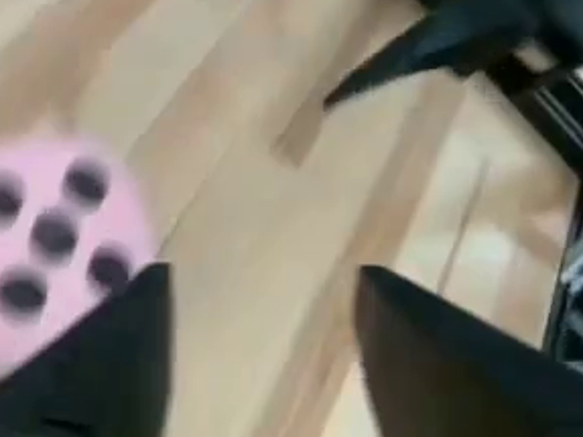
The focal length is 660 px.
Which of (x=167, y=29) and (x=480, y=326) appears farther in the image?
(x=167, y=29)

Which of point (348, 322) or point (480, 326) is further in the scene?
point (348, 322)

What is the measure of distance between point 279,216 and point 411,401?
1.012ft

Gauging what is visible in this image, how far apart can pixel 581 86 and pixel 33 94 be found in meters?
0.495

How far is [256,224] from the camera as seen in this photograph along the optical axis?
38.2 cm

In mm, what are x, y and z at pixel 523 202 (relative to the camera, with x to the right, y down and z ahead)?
(180, -14, 542)

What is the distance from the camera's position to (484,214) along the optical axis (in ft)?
1.673

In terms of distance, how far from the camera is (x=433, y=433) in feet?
0.268

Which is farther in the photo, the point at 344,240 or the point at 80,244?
the point at 344,240

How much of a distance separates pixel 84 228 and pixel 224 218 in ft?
0.459

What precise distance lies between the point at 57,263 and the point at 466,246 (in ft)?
1.089

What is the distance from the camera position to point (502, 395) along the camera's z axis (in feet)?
0.222

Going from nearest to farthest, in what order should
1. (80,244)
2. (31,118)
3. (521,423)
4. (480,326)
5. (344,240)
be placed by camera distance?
(521,423)
(480,326)
(80,244)
(31,118)
(344,240)

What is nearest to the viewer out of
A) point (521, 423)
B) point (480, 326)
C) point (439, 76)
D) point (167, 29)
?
point (521, 423)

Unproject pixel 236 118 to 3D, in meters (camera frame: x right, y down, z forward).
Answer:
(-0.034, -0.060, 0.395)

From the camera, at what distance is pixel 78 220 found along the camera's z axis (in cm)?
23.5

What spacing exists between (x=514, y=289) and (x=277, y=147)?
0.219 meters

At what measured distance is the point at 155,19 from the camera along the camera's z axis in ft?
1.243

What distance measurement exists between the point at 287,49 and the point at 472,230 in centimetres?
18.8

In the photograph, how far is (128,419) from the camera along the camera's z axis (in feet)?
0.232

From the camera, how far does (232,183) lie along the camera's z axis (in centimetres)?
38.0

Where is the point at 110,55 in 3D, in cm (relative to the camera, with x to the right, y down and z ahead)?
(-10.1, -9.0, 35.3)

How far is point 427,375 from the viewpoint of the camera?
0.082 metres
